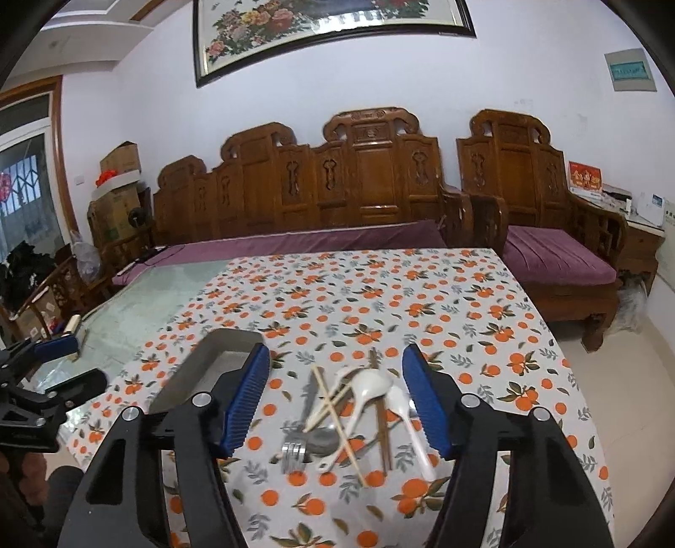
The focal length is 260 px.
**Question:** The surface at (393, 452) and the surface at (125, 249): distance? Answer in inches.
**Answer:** 82.8 in.

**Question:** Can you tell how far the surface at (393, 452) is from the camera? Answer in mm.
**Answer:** 249 mm.

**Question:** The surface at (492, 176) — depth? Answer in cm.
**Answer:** 111.5 cm.

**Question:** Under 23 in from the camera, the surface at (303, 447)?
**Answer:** Yes.

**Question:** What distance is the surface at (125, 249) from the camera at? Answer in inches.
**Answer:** 57.7 in.

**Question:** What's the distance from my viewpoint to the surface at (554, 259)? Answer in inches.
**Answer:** 28.5 in.

